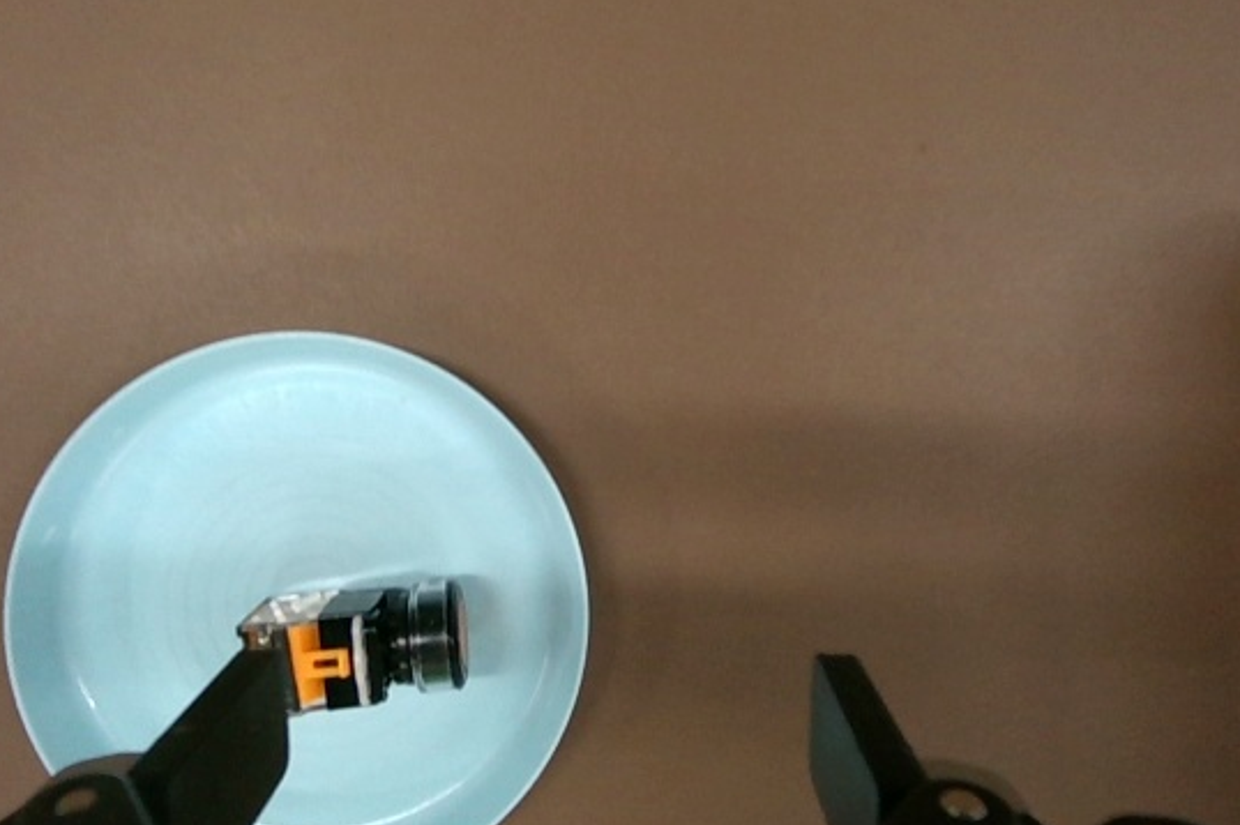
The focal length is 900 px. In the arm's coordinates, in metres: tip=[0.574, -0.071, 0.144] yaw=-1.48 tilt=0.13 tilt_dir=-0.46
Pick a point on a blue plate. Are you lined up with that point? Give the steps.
Blue plate: pixel (282, 459)
Going straight down, the gripper lands at: (547, 561)
Gap right in the picture ≈ -0.088 m
Gap up in the picture ≈ 0.035 m
Picture right, in the arm's axes = (cos(yaw), sin(yaw)) = (cos(-1.48), sin(-1.48)) = (0.091, -0.996)
Picture up, in the arm's axes = (-sin(yaw), cos(yaw)) = (0.996, 0.091)
Move = gap right × picture right + gap up × picture up = -0.088 × (0.091, -0.996) + 0.035 × (0.996, 0.091) = (0.027, 0.091) m
Goal = tip + move = (0.574, -0.071) + (0.027, 0.091) = (0.601, 0.020) m
Distance to move = √(0.027² + 0.091²) = 0.095 m
Lined up (within 0.02 m)? 0.095 ≥ 0.02, so no
